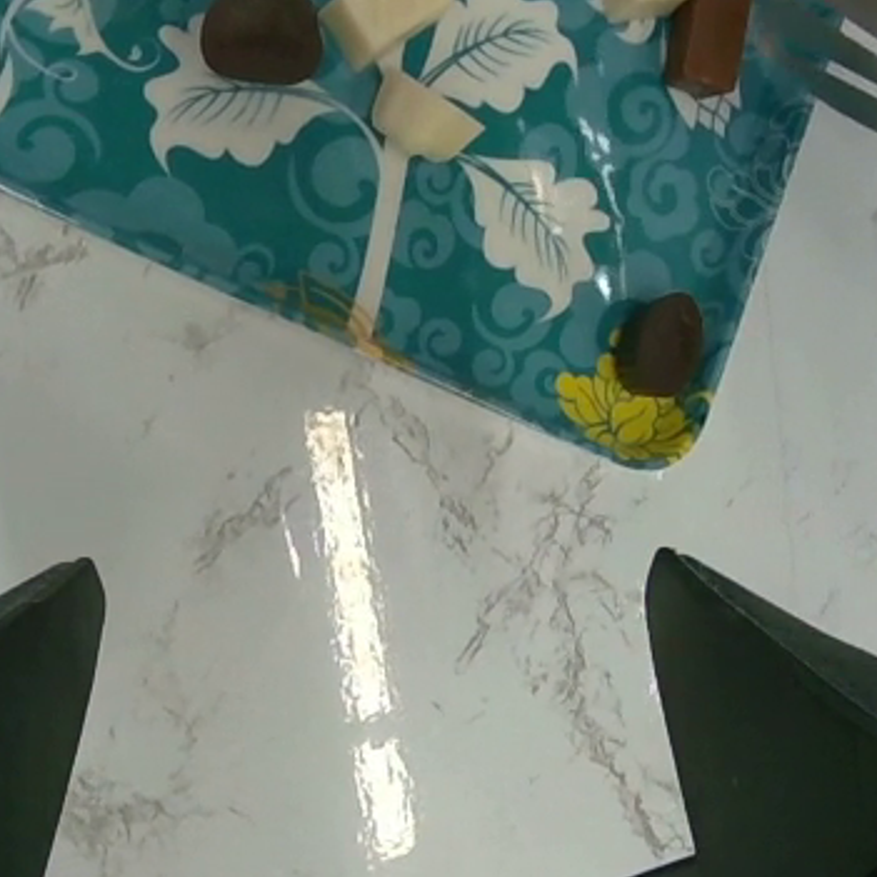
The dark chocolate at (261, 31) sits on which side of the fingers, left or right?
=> left
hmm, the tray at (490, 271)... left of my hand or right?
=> right
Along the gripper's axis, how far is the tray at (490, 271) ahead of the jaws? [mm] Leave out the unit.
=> 164
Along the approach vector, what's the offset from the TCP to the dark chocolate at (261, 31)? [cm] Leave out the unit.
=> 17.4
